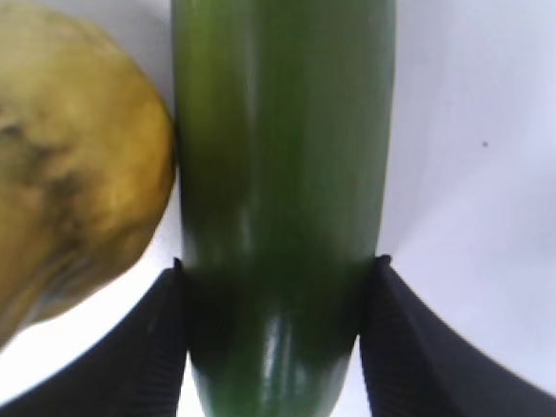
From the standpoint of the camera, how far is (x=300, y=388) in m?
0.11

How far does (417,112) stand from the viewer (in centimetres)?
13.1

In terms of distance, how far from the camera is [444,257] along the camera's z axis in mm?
145

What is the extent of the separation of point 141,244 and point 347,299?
0.152 feet

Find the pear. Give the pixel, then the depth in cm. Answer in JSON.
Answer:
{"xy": [58, 175], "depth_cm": 7.1}

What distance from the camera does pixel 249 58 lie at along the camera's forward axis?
8.5cm

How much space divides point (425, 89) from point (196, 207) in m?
0.07

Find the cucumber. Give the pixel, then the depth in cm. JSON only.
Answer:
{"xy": [281, 155], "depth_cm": 8.9}

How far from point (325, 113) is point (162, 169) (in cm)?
3.5

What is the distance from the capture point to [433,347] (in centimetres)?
8.1

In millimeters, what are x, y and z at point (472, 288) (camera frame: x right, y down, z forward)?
(61, 25, 149)

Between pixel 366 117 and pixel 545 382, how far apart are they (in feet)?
0.41

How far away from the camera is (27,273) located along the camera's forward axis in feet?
0.21

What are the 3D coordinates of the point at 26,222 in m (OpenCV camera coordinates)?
(-0.034, 0.002, 0.064)

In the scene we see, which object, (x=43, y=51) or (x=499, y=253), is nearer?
(x=43, y=51)

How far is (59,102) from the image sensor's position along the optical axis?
0.245 ft

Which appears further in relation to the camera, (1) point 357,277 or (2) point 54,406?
(1) point 357,277

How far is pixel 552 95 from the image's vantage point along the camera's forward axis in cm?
13.1

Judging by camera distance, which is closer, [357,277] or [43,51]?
[43,51]
